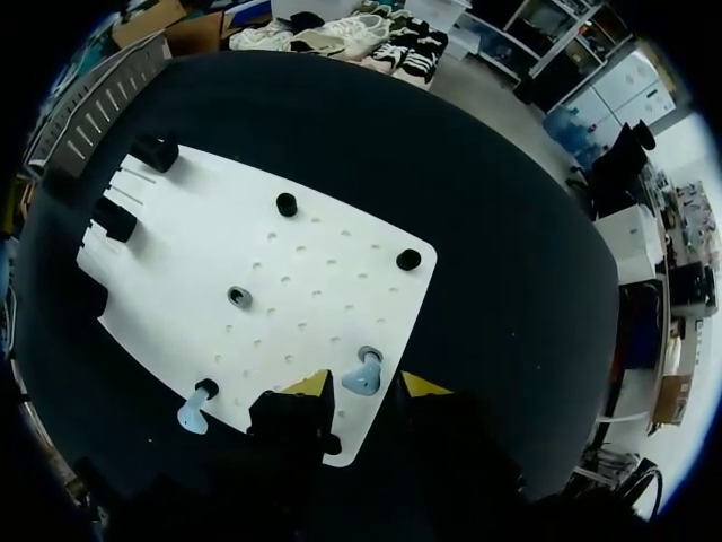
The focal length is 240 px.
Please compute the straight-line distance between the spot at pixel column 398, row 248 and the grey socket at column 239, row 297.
Approximately 100 millimetres.
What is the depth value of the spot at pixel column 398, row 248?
Approximately 148 millimetres.
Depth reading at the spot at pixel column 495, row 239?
Approximately 176 millimetres.
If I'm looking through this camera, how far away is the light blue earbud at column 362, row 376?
Approximately 102 millimetres.
